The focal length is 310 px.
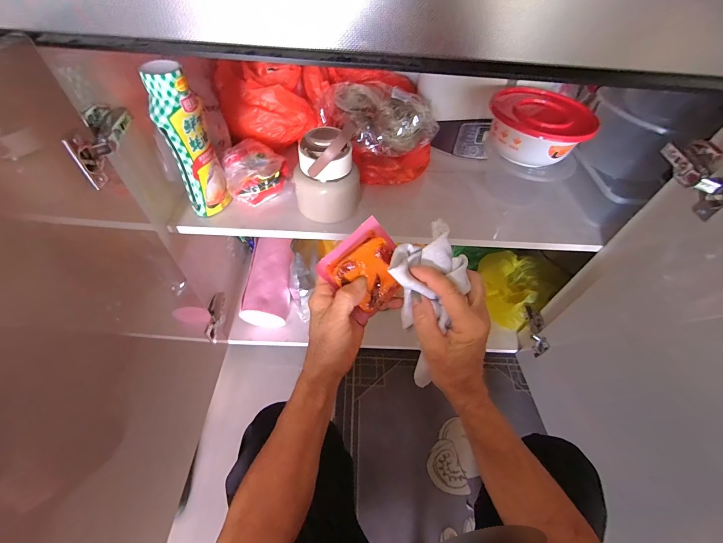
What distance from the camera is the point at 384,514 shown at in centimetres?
68.2

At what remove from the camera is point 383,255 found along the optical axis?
1.026 ft

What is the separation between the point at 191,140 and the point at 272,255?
40.3 centimetres

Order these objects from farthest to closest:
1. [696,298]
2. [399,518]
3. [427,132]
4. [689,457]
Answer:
[696,298], [689,457], [399,518], [427,132]

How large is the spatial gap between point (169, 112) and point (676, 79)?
22.08 inches

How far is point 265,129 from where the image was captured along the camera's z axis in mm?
624

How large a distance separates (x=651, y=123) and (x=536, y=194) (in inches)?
7.35

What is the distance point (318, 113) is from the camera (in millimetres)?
659

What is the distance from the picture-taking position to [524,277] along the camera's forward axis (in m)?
0.835

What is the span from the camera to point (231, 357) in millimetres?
804

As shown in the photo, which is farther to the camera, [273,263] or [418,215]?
[273,263]

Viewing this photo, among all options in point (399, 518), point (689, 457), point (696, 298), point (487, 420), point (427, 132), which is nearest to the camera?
point (487, 420)

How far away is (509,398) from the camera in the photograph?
86.7 centimetres

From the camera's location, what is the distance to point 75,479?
0.762 metres

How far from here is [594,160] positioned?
632 mm

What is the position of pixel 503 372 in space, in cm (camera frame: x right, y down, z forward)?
(39.3, 27.9, 87.2)

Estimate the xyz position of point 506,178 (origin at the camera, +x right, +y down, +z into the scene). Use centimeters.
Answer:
(27.5, -17.6, 59.4)

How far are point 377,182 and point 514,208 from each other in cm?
27.2

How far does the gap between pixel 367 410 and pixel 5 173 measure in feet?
2.745

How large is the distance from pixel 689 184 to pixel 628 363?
596 mm

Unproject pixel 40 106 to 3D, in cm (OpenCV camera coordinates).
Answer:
(-53.5, -27.5, 52.5)

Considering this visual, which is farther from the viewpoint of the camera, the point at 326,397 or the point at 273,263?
the point at 273,263

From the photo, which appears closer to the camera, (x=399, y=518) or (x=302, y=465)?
(x=302, y=465)
